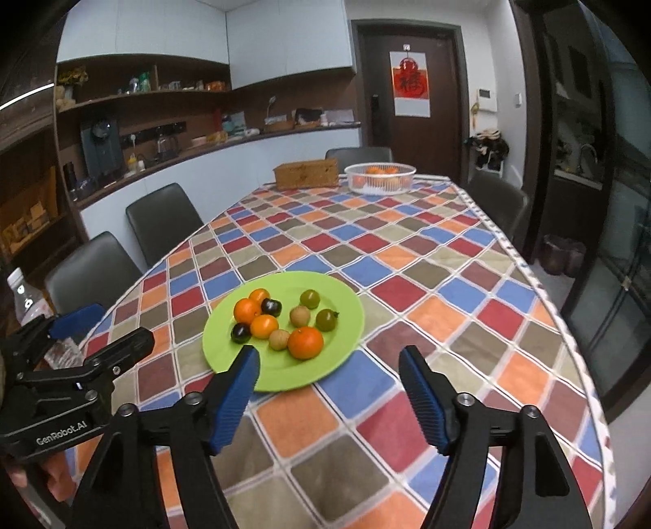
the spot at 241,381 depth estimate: 9.6 cm
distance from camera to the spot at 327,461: 18.4 cm
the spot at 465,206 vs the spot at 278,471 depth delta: 49.7 cm
